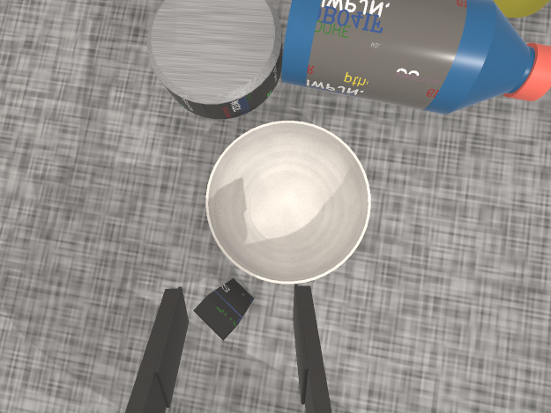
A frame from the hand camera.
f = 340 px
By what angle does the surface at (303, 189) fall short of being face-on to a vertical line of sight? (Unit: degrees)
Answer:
0°
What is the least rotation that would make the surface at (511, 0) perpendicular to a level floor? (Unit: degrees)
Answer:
0°
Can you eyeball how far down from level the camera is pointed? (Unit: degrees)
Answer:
84°
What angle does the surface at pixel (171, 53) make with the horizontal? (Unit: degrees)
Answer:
0°
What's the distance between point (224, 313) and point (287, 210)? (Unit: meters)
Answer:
0.090 m
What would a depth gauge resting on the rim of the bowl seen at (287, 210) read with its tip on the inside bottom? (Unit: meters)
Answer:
0.039 m
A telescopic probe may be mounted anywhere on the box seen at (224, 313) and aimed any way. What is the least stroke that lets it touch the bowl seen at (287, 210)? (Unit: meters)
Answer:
0.014 m
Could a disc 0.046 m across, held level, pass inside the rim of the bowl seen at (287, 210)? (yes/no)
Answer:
yes
